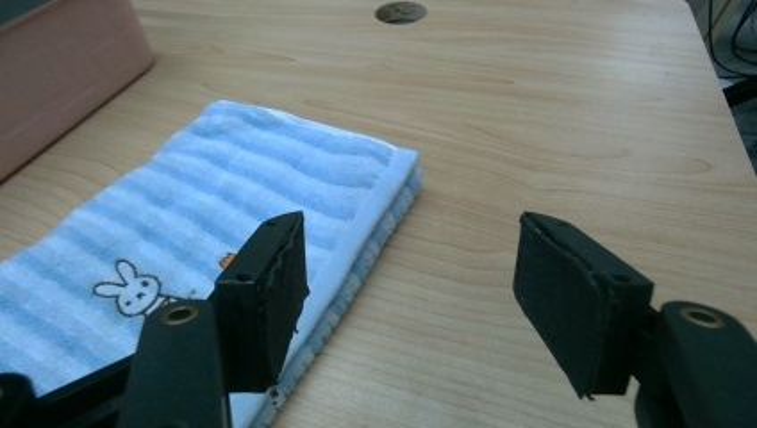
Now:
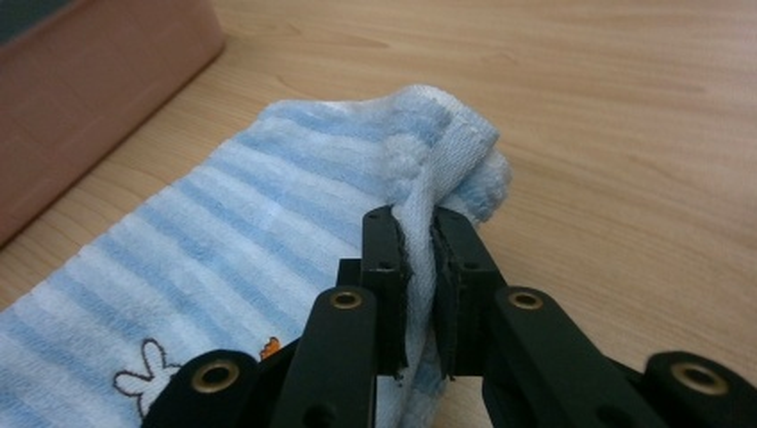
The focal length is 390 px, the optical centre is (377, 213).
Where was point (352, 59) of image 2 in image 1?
[266, 70]
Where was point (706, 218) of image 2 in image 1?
[508, 156]
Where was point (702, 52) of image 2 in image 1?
[514, 59]
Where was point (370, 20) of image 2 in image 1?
[280, 41]
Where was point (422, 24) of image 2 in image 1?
[322, 43]
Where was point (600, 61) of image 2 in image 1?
[449, 66]
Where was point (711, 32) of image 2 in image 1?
[520, 48]
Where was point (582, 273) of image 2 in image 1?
[431, 194]
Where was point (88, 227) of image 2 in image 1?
[34, 203]
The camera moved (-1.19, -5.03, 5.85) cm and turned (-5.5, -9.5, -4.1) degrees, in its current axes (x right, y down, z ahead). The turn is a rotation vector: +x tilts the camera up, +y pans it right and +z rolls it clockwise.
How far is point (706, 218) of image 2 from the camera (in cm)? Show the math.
In image 1: (508, 156)
Lens distortion: small
Corrected for the turn = (508, 156) rotated by (5.5, 9.5, 4.1) degrees = (594, 124)
Shift in x = 594 - 706 = -112 px
Pixels from centre = 594 - 377 = 217 px
Depth = (focal length · move right - pixels from centre · move ahead) / shift = (390 · (-1.19) - 217 · 5.85) / (-112) = (-464.1 - 1269.45) / (-112) = -1733.55 / (-112) = 15.5 cm
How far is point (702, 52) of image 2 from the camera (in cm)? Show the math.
In image 1: (514, 59)
Lens distortion: small
Corrected for the turn = (514, 59) rotated by (5.5, 9.5, 4.1) degrees = (614, 13)
Shift in x = 614 - 702 = -88 px
Pixels from centre = 614 - 377 = 237 px
Depth = (focal length · move right - pixels from centre · move ahead) / shift = (390 · (-1.19) - 237 · 5.85) / (-88) = (-464.1 - 1386.45) / (-88) = -1850.55 / (-88) = 21.0 cm
